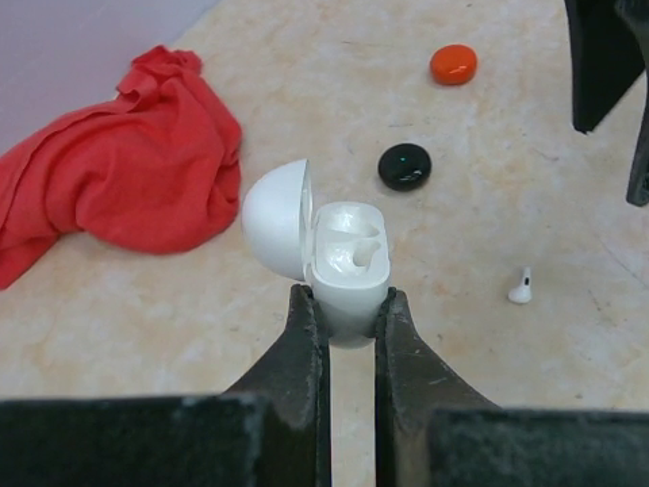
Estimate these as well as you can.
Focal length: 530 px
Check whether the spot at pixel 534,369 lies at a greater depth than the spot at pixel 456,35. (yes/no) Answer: no
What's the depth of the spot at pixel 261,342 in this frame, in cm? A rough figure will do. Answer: 43
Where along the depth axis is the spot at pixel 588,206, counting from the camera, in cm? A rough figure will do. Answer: 42
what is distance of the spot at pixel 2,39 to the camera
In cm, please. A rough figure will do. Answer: 56
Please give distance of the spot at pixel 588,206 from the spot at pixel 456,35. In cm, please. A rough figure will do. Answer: 27
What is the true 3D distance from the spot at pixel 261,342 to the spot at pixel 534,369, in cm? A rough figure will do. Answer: 21
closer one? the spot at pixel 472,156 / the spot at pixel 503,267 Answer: spot at pixel 503,267
